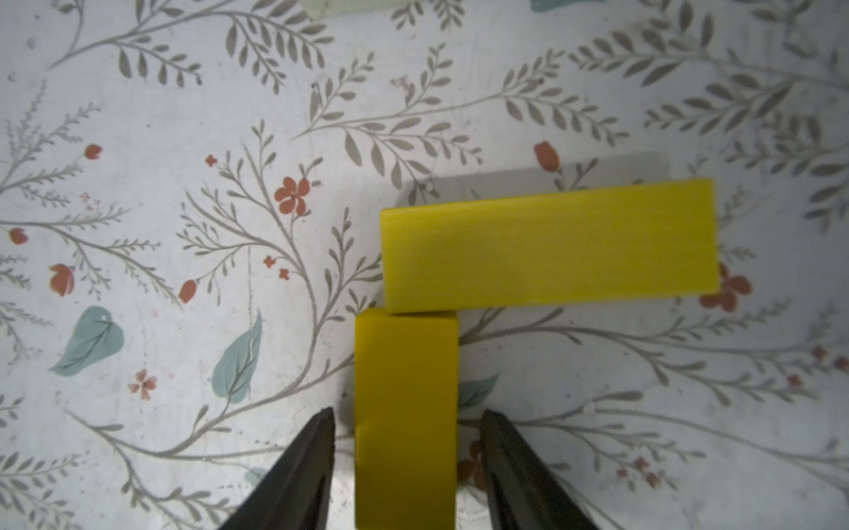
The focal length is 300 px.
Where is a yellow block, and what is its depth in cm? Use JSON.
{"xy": [406, 368], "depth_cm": 8.5}
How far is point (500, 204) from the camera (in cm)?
8.3
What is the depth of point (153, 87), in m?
0.11
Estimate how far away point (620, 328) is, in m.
0.09
